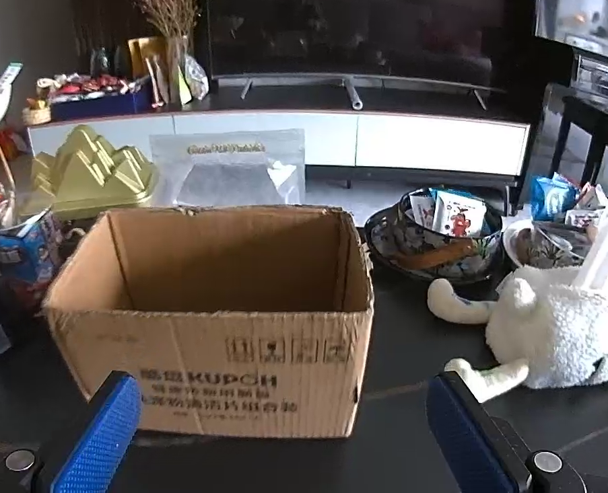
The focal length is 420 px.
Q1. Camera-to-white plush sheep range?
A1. 13.2 in

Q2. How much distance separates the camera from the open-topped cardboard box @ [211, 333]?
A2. 10.1 in

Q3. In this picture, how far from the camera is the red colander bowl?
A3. no red colander bowl in view

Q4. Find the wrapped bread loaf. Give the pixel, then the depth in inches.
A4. can't see any wrapped bread loaf

